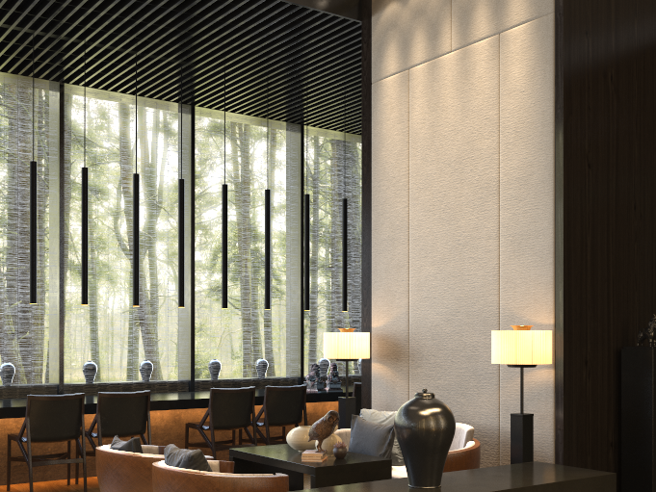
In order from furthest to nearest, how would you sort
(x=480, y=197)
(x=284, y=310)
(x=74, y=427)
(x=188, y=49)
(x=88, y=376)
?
(x=284, y=310)
(x=88, y=376)
(x=188, y=49)
(x=74, y=427)
(x=480, y=197)

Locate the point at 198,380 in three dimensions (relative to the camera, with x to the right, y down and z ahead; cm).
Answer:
(-149, 156, 977)

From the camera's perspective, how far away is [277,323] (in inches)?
411

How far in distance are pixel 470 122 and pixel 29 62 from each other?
4.62 meters

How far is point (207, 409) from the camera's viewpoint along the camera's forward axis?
25.0ft

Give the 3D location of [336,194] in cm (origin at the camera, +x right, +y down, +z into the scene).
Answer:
(28, -159, 2726)

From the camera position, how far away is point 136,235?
8182 mm

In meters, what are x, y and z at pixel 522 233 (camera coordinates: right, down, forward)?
(1.31, -0.08, 5.75)

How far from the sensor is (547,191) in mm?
5607

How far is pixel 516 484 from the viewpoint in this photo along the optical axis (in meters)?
4.24

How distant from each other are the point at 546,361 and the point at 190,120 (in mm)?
6001

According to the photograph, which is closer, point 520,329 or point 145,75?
point 520,329

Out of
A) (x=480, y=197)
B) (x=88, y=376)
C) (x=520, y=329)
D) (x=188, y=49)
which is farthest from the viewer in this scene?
(x=88, y=376)

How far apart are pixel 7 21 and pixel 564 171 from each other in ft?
17.6

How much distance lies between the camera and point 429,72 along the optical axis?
6657 mm

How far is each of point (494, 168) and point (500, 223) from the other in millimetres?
399

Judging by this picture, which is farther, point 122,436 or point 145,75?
point 145,75

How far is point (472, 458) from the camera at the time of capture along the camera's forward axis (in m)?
5.29

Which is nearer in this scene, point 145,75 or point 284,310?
point 145,75

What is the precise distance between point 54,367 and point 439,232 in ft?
15.4

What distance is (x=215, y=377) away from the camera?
9.96 m

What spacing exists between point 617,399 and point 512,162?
175 cm

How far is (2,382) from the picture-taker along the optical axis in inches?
336
